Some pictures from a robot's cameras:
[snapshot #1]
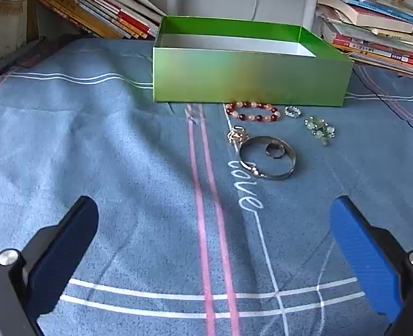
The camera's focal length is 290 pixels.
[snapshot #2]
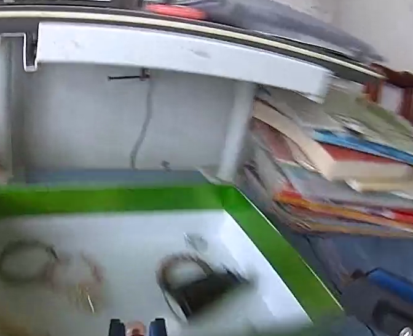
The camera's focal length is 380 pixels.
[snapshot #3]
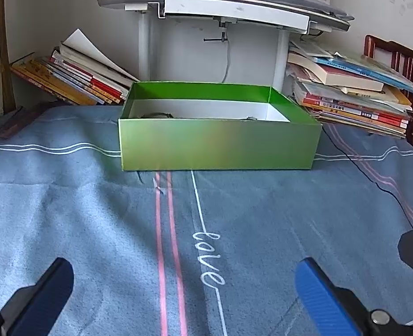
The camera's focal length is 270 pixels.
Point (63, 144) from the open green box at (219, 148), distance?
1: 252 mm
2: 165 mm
1
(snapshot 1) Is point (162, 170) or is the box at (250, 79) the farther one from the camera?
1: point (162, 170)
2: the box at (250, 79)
2
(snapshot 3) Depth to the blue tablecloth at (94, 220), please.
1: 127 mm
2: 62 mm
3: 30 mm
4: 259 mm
4
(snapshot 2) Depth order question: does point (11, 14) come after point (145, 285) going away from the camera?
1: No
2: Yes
1
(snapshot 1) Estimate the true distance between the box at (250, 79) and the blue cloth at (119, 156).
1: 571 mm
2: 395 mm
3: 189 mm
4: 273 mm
3
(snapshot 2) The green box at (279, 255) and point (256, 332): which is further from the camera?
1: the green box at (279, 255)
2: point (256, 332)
1
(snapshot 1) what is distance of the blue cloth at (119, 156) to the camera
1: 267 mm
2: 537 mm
1
